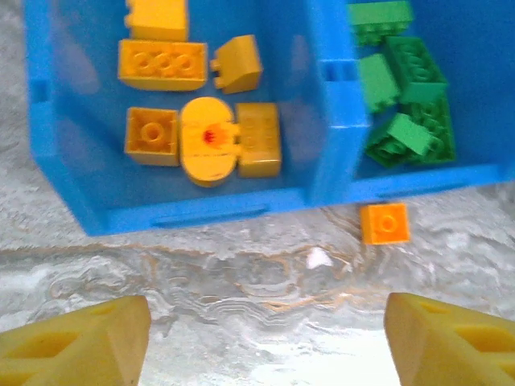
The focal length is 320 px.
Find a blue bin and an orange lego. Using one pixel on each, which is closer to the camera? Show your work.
Blue bin: pixel (79, 102), depth: about 17.7 cm
Orange lego: pixel (385, 223), depth: about 25.7 cm
Depths: 17.7 < 25.7
Answer: blue bin
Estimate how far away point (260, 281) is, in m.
0.256
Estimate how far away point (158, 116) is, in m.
0.218
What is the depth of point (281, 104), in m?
0.247
